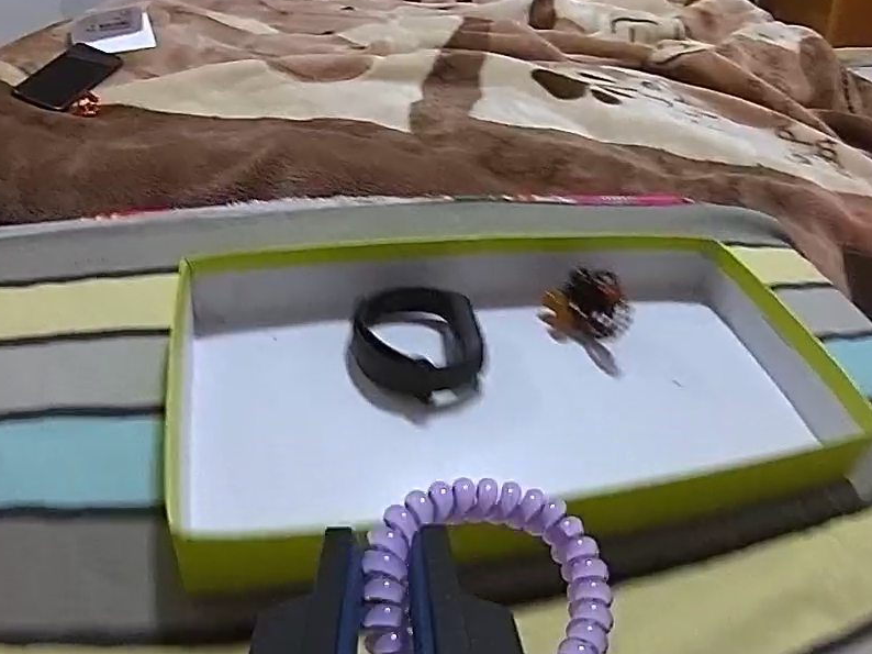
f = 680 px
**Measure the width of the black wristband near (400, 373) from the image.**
2 inches, roughly.

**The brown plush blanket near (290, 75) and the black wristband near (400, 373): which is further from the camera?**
The brown plush blanket is the more distant one.

